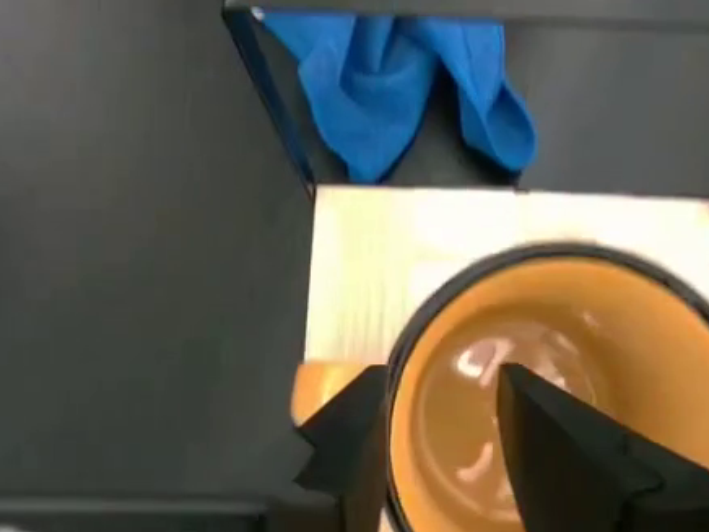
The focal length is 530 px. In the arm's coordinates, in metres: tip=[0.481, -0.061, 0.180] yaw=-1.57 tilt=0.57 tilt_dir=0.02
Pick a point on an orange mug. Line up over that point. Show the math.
Orange mug: at (641, 366)
Going straight down, the gripper lands at: (413, 398)
Offset right in the image: about 0.068 m
Offset up in the image: about 0.008 m
Image right, in the arm's axes = (cos(yaw), sin(yaw)) = (cos(-1.57), sin(-1.57)) = (0.001, -1.000)
Image up, in the arm's axes = (-sin(yaw), cos(yaw)) = (1.000, 0.001)
Move = offset right * image right + offset up * image up = 0.068 * (0.001, -1.000) + 0.008 * (1.000, 0.001) = (0.008, -0.068) m
Target = tip + move = (0.481, -0.061) + (0.008, -0.068) = (0.489, -0.129) m
Distance to move = sqrt(0.008^2 + (-0.068)^2) = 0.068 m
Lined up to begin with (within 0.02 m)? 0.068 >= 0.02, so no
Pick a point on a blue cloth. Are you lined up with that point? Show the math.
Blue cloth: at (405, 82)
Going straight down, the gripper lands at: (413, 398)
Offset right in the image: about -0.005 m
Offset up in the image: about 0.173 m
Image right, in the arm's axes = (cos(yaw), sin(yaw)) = (cos(-1.57), sin(-1.57)) = (0.001, -1.000)
Image up, in the arm's axes = (-sin(yaw), cos(yaw)) = (1.000, 0.001)
Move = offset right * image right + offset up * image up = -0.005 * (0.001, -1.000) + 0.173 * (1.000, 0.001) = (0.173, 0.005) m
Target = tip + move = (0.481, -0.061) + (0.173, 0.005) = (0.654, -0.056) m
Distance to move = sqrt(0.173^2 + 0.005^2) = 0.173 m
Lined up (within 0.02 m)? 0.173 >= 0.02, so no
